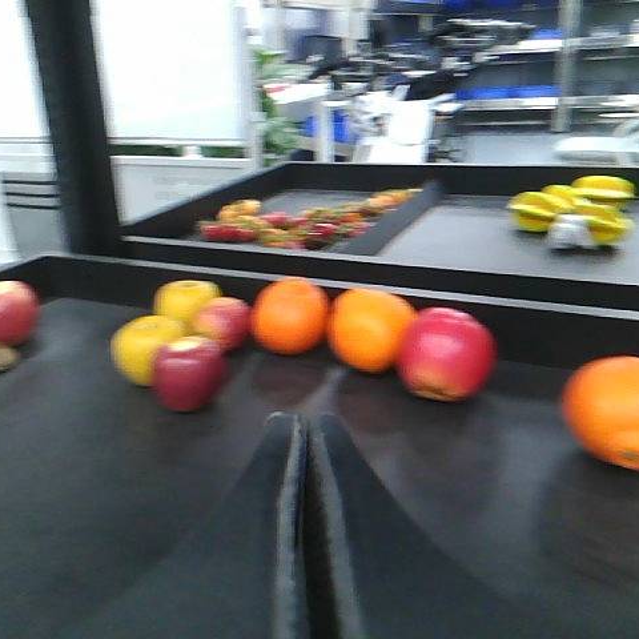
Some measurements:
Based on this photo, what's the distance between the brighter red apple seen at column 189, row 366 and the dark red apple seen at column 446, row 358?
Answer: I'd say 0.259 m.
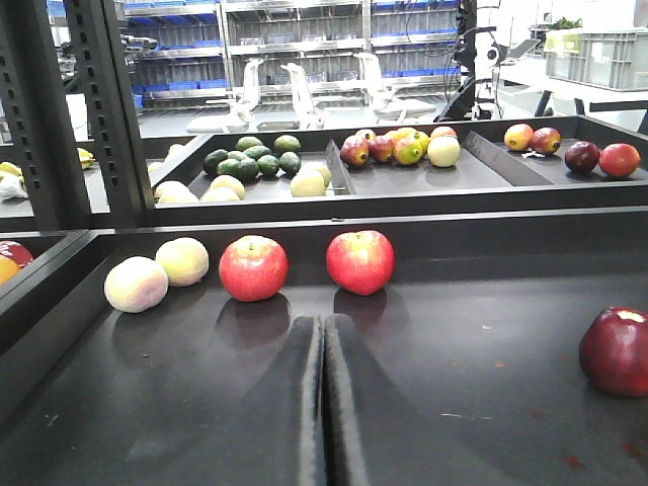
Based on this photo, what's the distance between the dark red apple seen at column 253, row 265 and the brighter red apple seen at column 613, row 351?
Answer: I'd say 0.429 m.
